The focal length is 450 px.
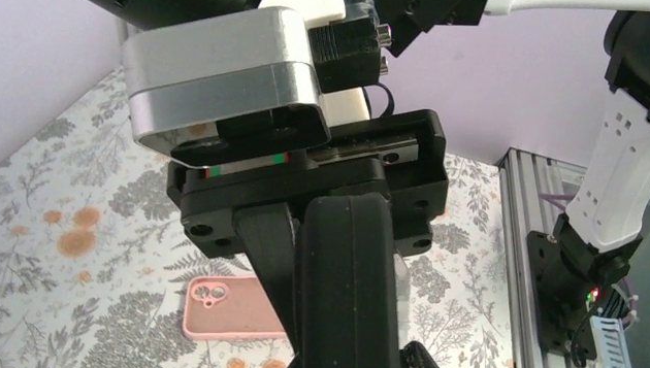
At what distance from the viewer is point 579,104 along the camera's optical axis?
0.743 metres

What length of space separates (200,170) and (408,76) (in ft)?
2.193

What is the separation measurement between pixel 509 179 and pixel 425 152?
662mm

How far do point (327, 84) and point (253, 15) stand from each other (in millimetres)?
25

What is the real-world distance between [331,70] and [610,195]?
41.6cm

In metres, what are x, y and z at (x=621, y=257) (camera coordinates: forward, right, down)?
(0.474, 0.332, 0.082)

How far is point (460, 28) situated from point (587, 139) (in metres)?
0.318

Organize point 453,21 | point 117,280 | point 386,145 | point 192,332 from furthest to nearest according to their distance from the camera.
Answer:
1. point 117,280
2. point 192,332
3. point 453,21
4. point 386,145

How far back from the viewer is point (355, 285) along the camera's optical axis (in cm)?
6.2

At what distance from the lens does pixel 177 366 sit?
0.454 metres

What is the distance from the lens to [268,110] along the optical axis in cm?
9.8

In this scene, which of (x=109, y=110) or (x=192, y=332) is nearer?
(x=192, y=332)

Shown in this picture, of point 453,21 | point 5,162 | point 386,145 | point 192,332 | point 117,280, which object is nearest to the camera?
point 386,145

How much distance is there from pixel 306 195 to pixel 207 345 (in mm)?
386

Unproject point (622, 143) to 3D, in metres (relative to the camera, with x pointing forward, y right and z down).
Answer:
(0.377, 0.262, -0.036)

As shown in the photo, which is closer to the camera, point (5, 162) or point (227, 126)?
point (227, 126)

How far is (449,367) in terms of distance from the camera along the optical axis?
493 millimetres

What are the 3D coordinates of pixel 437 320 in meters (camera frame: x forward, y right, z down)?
(0.537, 0.140, 0.168)

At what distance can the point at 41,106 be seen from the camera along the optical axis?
2.221 feet

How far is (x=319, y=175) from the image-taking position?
0.151m

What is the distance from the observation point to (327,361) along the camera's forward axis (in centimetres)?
5.7

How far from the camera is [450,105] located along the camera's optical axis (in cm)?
79.3

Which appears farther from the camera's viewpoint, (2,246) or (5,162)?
(5,162)
